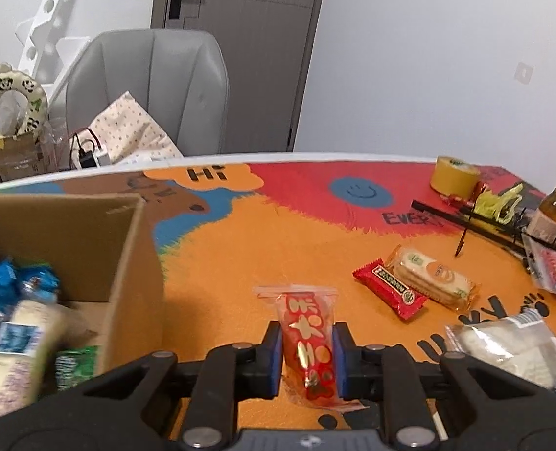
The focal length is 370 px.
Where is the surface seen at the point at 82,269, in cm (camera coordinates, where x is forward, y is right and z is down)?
(25.2, -15.2, 3.2)

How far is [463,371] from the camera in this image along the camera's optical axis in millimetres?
82

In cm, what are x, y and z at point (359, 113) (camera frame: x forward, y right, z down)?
(153.2, 35.2, -50.1)

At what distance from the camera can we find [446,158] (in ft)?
1.92

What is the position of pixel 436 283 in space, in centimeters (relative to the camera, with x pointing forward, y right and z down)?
(32.9, 15.5, 5.6)

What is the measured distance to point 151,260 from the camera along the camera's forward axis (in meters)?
0.23

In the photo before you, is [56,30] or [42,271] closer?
[42,271]

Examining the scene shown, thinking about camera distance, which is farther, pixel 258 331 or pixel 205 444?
pixel 258 331

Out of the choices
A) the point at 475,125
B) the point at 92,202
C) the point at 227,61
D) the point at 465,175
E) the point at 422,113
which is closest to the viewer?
the point at 92,202

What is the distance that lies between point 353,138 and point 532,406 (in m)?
1.63

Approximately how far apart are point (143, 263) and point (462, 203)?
1.626ft

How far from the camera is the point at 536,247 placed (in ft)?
1.40

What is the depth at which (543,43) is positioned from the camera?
2.198ft

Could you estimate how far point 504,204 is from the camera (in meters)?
0.49

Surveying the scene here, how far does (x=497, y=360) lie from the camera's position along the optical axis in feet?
0.46

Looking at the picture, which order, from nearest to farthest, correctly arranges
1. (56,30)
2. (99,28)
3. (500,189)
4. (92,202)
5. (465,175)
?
(92,202)
(465,175)
(500,189)
(56,30)
(99,28)

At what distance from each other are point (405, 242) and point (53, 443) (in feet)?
1.40

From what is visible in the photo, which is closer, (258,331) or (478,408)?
(478,408)

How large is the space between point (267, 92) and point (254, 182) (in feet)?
5.41

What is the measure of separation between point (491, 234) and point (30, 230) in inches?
21.16

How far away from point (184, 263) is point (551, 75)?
0.94 metres

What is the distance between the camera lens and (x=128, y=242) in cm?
19.2

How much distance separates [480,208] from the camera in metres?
0.50
